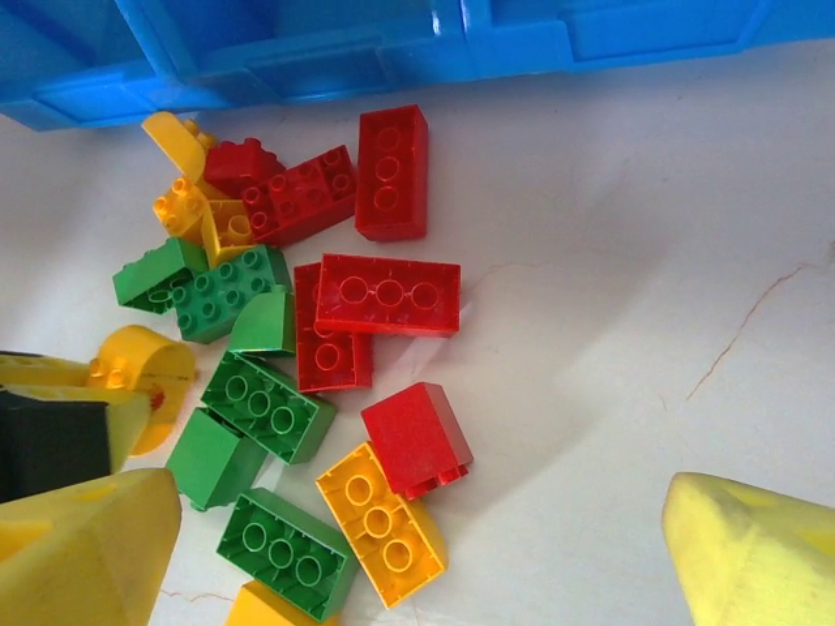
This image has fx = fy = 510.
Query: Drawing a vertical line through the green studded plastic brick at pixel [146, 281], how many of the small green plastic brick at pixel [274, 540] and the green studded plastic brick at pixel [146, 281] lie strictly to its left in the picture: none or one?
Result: none
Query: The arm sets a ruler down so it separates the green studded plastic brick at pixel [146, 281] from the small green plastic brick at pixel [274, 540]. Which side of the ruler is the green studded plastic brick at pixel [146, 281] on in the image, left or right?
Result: left
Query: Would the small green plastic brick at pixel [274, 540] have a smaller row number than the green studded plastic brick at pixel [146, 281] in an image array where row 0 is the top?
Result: no
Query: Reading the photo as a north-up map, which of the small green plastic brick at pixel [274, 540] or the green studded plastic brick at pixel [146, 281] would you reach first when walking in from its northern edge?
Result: the green studded plastic brick
